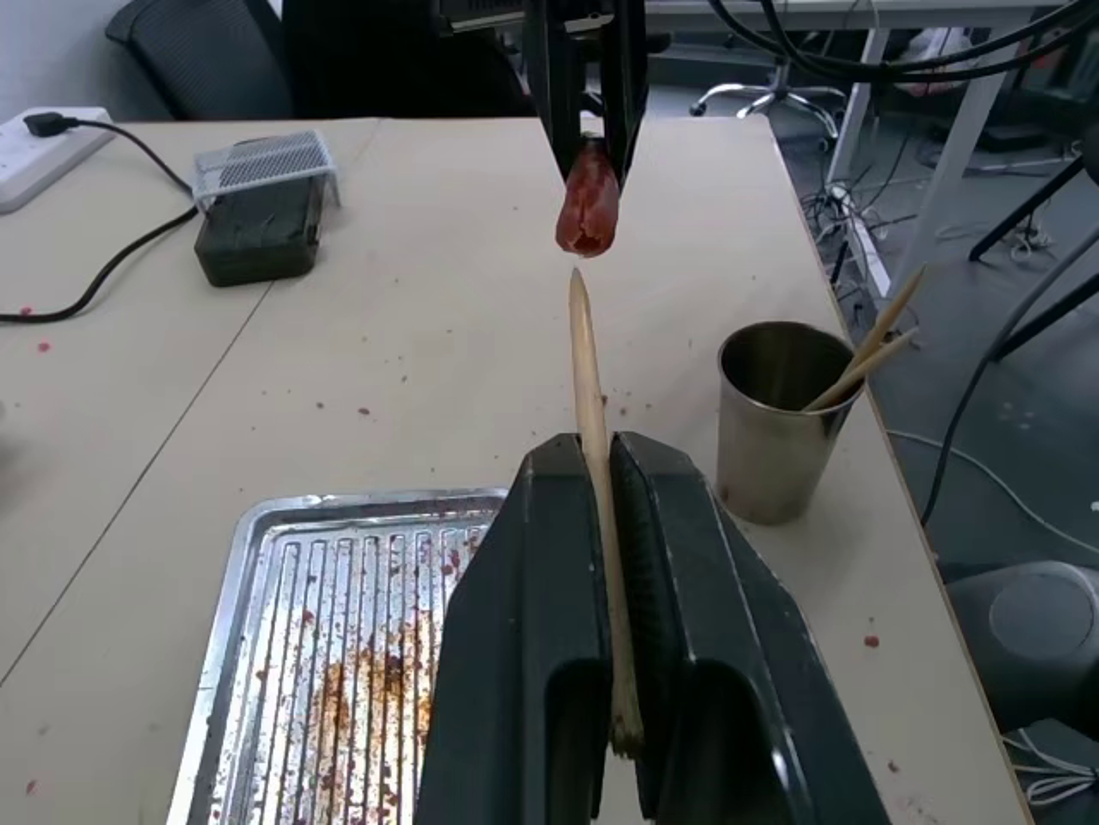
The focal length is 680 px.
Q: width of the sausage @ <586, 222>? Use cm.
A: 1.6 cm
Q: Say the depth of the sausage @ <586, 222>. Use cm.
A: 19.7 cm
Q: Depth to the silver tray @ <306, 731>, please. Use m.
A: 0.260 m
